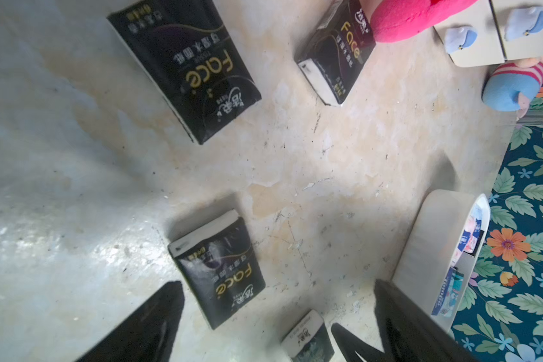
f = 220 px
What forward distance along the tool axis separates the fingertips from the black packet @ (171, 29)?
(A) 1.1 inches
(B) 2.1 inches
(B) 2.1 inches
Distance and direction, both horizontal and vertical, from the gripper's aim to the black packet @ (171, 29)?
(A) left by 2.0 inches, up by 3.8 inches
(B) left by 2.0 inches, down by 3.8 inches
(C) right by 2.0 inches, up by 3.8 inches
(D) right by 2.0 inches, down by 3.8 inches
(A) left by 2.0 inches, up by 3.8 inches
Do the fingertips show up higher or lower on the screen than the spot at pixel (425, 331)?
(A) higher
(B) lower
(A) higher
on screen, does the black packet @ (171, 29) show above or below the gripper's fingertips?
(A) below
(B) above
(B) above
